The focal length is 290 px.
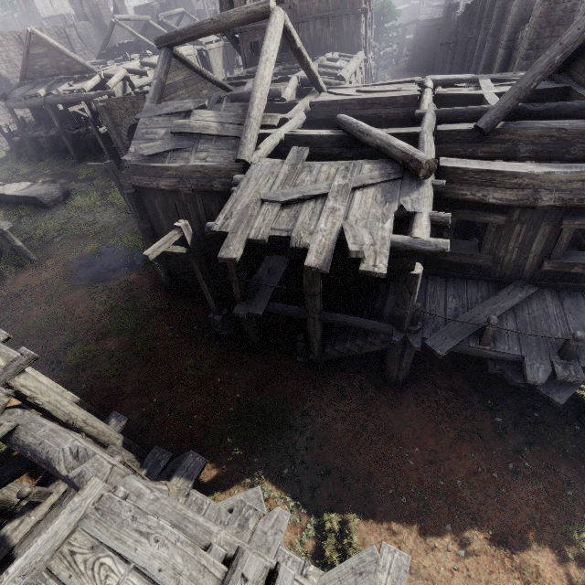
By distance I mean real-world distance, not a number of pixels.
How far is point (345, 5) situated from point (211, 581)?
28.6 meters

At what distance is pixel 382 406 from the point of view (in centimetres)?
852

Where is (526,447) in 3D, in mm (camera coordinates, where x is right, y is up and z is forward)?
(5836, -3857, 7281)

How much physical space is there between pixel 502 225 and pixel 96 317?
47.9 ft

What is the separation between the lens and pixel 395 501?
22.8 feet

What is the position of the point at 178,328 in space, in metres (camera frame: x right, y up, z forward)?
(-4.54, -1.44, 11.66)

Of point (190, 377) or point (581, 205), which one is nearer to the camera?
point (581, 205)

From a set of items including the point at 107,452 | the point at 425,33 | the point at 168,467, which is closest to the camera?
the point at 107,452

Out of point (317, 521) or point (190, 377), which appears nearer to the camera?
point (317, 521)

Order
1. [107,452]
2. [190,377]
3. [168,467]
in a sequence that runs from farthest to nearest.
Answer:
1. [190,377]
2. [168,467]
3. [107,452]

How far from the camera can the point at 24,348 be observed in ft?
17.0

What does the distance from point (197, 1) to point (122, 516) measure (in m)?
76.0

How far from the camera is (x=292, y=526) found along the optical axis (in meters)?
6.89

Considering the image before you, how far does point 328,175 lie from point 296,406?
6.62 metres

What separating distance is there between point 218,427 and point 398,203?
766 centimetres

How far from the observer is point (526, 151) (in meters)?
7.86

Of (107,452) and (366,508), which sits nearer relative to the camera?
(107,452)

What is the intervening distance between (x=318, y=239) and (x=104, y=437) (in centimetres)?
660

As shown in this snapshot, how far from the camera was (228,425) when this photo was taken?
874 cm

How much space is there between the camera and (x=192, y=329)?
1154cm

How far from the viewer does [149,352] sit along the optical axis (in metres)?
11.0

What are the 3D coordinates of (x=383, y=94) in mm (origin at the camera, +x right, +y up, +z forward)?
(3612, 7860, 11617)

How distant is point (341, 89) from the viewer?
45.0 feet
